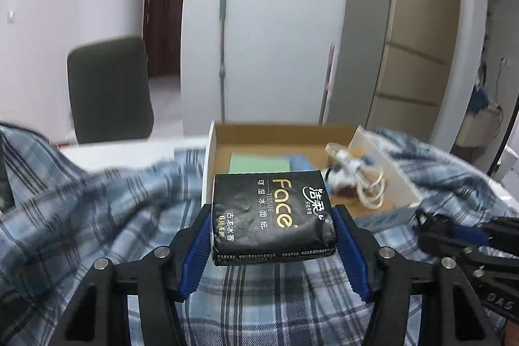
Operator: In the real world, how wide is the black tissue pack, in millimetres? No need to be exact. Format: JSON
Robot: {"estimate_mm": 64}
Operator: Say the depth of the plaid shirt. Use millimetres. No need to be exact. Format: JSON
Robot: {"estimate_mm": 144}
